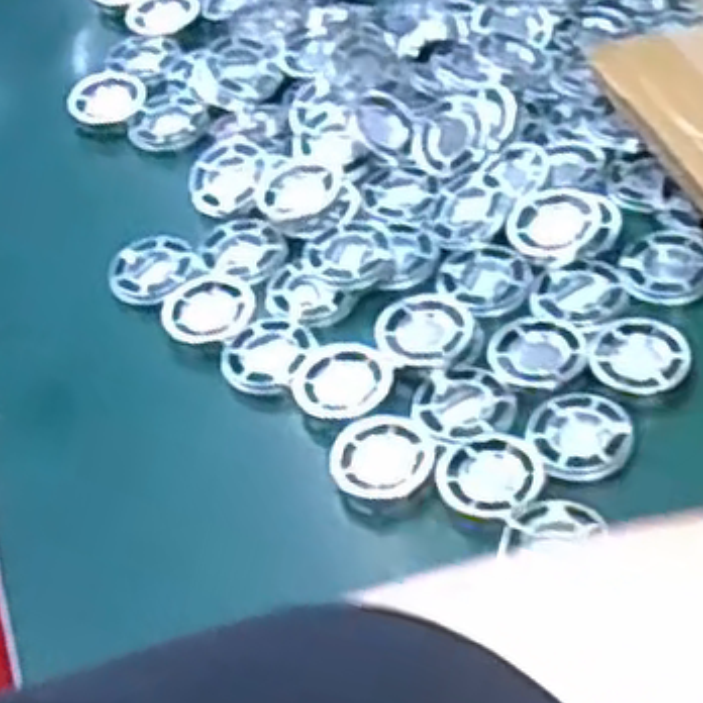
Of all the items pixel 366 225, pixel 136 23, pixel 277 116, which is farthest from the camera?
pixel 136 23

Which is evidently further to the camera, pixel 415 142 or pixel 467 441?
pixel 415 142

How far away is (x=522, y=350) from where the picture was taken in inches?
21.03

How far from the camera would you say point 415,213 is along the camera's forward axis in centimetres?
60.5

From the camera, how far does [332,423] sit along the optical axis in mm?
531

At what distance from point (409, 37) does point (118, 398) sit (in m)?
0.245

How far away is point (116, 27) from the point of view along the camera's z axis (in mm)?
762

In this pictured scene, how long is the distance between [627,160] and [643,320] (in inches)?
4.06

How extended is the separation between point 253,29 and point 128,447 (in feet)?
0.889

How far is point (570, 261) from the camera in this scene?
0.566 meters

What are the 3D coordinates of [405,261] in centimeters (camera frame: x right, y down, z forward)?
(2.4, -3.9, 58.1)

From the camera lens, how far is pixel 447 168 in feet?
2.041

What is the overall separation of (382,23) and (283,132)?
8.8 centimetres

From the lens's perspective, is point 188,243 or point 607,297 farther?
point 188,243

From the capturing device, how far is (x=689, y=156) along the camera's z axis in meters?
0.563

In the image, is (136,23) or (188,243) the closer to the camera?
(188,243)

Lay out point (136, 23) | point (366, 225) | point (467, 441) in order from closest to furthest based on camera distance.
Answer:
point (467, 441)
point (366, 225)
point (136, 23)

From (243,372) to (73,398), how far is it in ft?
0.253

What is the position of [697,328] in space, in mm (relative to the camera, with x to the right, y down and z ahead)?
(143, -9, 542)

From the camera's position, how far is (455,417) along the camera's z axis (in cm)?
51.6

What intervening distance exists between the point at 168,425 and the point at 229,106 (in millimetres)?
204

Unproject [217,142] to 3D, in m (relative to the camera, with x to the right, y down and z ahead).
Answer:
(-0.066, -0.102, 0.656)

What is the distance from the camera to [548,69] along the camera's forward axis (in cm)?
64.9
